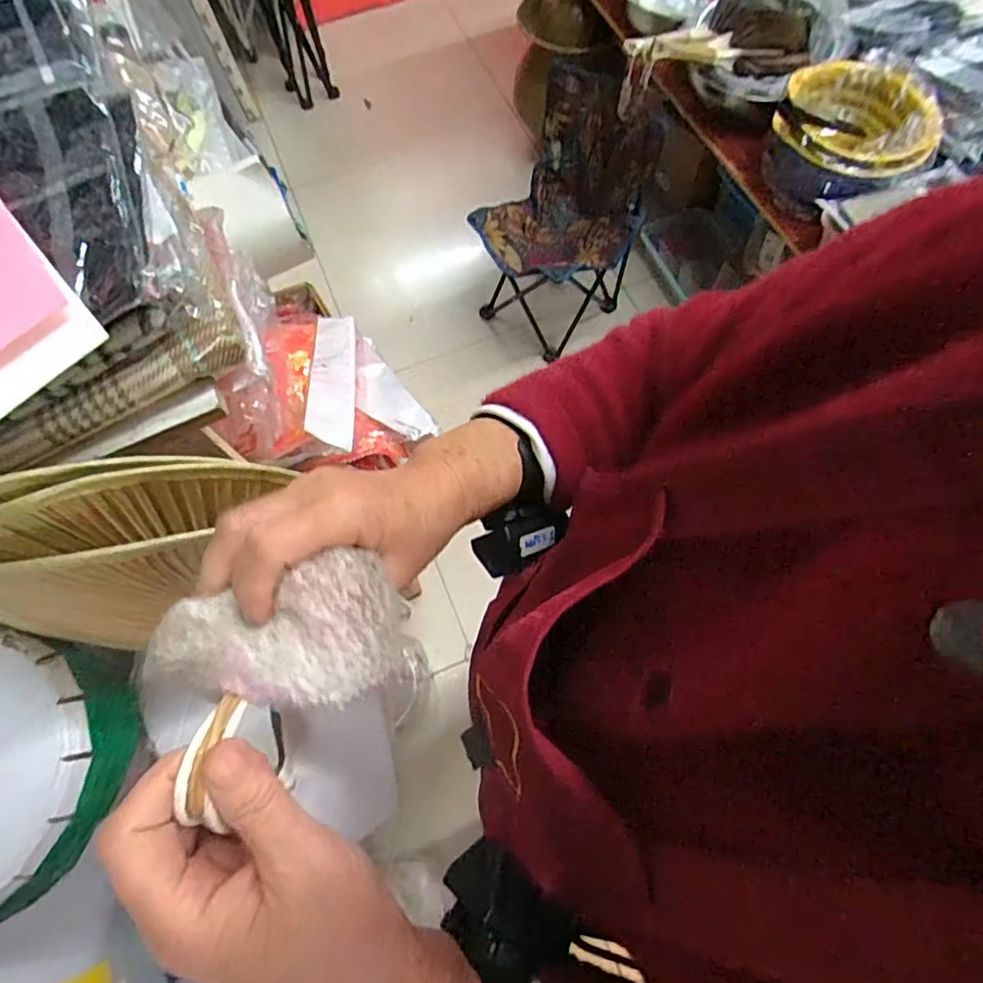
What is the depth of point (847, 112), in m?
1.02
